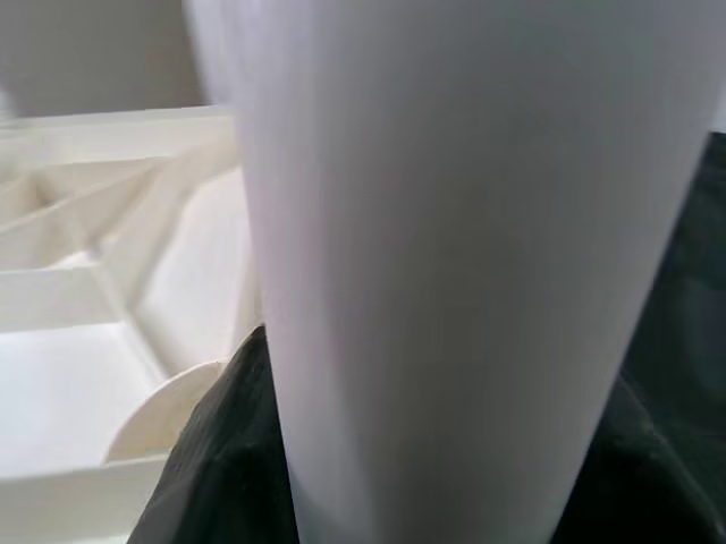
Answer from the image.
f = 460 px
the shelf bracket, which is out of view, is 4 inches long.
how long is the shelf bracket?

the shelf bracket is 4 inches long.

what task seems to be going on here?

it's hard to be sure, but a pale tapered object seems to be held right up close to the camera, maybe to be moved.

How far is pixel (x=300, y=510) located from pixel (x=511, y=203)? Measure in inches. Roughly is fine.

About 2 in

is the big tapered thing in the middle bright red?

no, it's whitish grey

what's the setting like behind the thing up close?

there's a cream, divided tray-like object on the left and dark material on the right, with a plain grey area at the top left.

Check whether the distance from the camera to the spot at (x=454, y=262) exceeds 4 in. (Y/N)

N

